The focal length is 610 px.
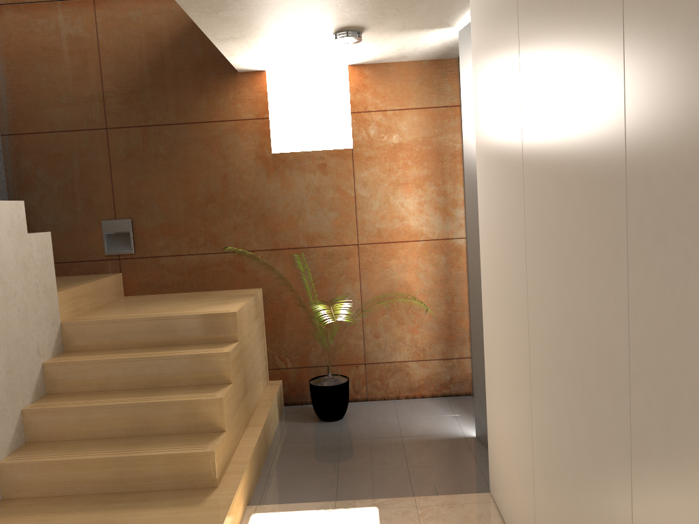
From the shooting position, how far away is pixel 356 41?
365cm

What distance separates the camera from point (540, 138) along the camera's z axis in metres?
1.90

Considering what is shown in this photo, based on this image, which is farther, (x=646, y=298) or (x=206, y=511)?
(x=206, y=511)

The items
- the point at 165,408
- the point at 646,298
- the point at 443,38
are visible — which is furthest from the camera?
the point at 443,38

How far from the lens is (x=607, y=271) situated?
144cm

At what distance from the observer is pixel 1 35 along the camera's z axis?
4.42 m

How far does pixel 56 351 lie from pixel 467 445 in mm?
2519

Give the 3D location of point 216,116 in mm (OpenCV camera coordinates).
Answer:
(-983, -1074, 4459)

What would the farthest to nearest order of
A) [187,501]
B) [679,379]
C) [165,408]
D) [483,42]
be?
[165,408] > [187,501] > [483,42] > [679,379]

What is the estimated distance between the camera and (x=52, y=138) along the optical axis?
449 cm

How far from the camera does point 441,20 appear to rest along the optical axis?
3443 mm

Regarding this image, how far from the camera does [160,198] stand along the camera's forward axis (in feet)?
14.8

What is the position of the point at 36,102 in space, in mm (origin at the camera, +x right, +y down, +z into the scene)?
(-2306, -1174, 4460)

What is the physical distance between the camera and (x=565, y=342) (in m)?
1.78

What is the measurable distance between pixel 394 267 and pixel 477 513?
2064 mm

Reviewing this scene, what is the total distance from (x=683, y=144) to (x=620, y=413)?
2.16 ft

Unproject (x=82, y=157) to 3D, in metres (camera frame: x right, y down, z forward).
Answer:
(-1.99, -0.77, 4.50)

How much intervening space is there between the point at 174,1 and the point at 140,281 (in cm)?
207

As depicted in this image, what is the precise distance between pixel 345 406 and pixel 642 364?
124 inches

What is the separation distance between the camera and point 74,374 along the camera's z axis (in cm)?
337

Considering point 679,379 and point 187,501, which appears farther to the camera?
point 187,501

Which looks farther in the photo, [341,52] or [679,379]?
[341,52]

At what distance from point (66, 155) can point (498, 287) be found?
11.3 feet
